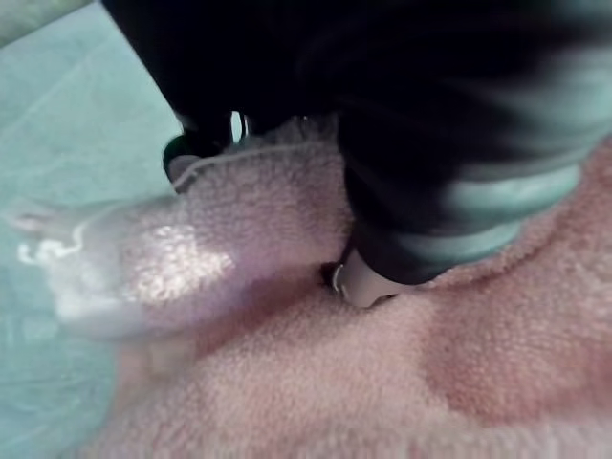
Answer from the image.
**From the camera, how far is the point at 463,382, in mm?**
From where the picture was taken, the point at 463,382 is about 83 millimetres away.

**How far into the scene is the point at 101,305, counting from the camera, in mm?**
The camera is separated from the point at 101,305 by 110 millimetres.

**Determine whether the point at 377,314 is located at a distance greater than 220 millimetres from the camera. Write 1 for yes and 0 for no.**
0

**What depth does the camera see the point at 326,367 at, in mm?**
The distance between the lens and the point at 326,367 is 91 millimetres.

